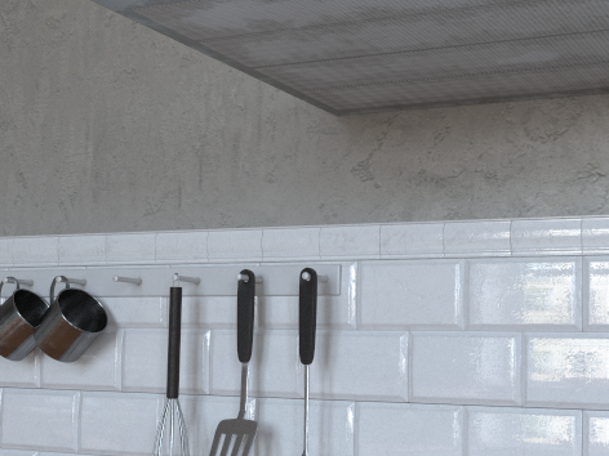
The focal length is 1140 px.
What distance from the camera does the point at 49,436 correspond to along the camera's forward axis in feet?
7.17

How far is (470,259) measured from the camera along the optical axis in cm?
186

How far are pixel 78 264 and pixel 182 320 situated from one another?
0.26 metres

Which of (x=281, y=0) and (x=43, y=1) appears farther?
(x=43, y=1)

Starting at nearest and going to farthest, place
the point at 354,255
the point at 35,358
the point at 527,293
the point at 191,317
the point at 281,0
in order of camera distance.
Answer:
1. the point at 281,0
2. the point at 527,293
3. the point at 354,255
4. the point at 191,317
5. the point at 35,358

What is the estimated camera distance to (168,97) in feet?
7.23

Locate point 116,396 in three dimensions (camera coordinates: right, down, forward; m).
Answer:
(-0.35, 0.31, 2.13)

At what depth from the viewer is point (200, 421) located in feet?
6.69

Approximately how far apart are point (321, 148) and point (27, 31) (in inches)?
29.2

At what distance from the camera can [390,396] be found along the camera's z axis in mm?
1885

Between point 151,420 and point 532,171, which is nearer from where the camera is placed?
point 532,171

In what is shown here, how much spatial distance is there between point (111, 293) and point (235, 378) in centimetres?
31

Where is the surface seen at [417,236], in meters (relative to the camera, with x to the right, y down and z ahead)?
(0.19, 0.01, 1.89)

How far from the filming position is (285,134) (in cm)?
208

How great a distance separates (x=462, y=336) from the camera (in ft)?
6.04

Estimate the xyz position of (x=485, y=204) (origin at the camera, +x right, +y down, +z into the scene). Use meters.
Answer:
(0.30, -0.04, 1.89)

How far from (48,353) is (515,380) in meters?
0.85

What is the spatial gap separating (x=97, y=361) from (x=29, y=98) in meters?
0.58

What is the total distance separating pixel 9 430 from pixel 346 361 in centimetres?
74

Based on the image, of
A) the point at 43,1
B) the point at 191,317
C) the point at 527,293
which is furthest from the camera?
the point at 43,1

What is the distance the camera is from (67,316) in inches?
85.2

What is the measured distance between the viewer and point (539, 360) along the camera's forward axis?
1.78 metres
